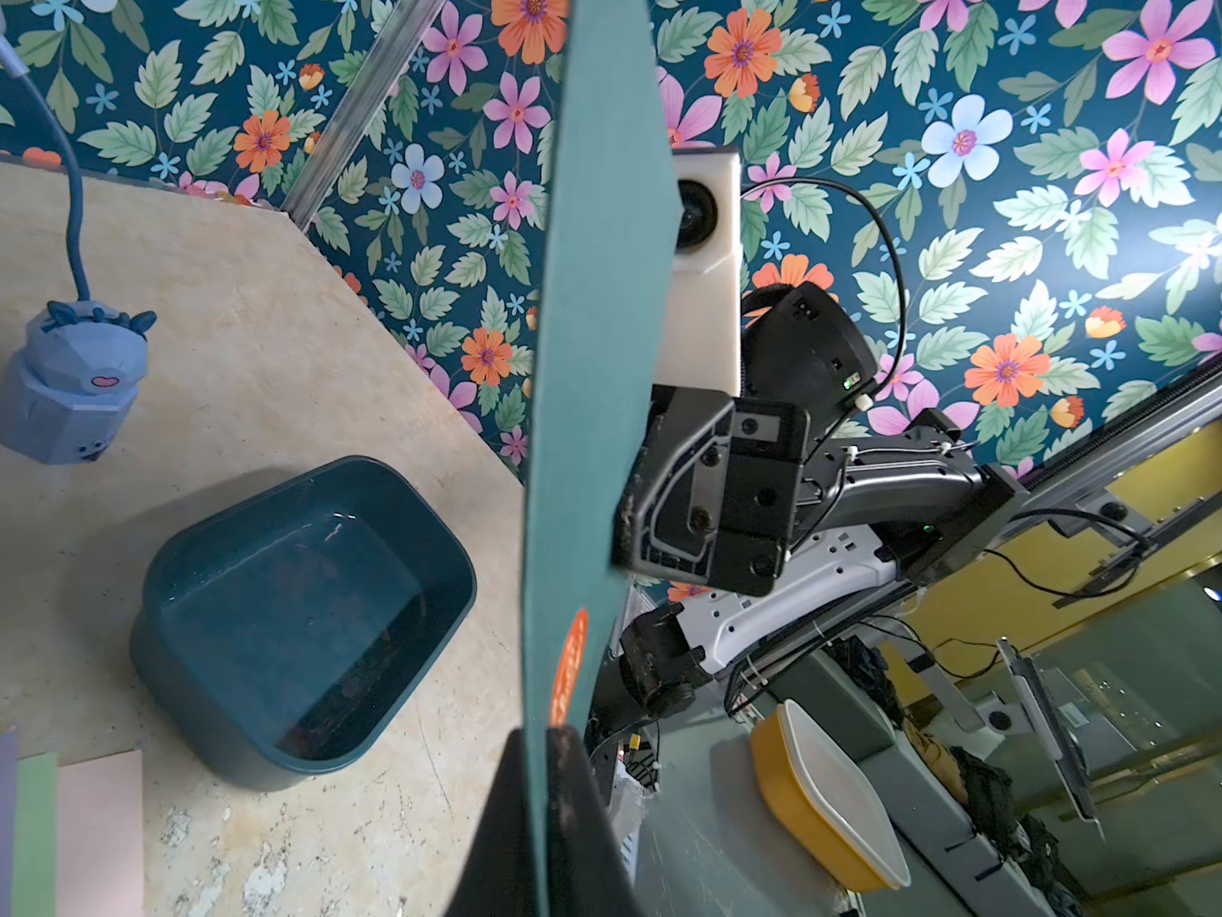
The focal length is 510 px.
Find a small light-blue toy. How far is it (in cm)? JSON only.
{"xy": [79, 367], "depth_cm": 30.0}
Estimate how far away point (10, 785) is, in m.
0.242
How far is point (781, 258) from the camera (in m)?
0.680
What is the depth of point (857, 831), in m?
0.698
